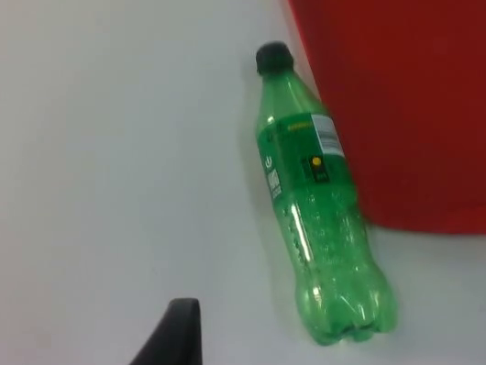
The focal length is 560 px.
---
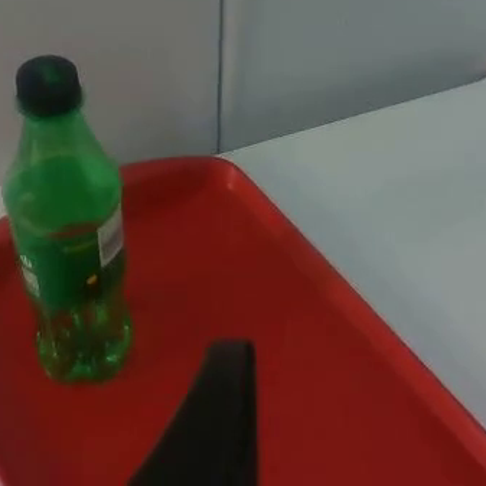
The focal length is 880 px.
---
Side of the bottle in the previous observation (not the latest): right.
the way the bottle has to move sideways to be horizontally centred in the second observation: right.
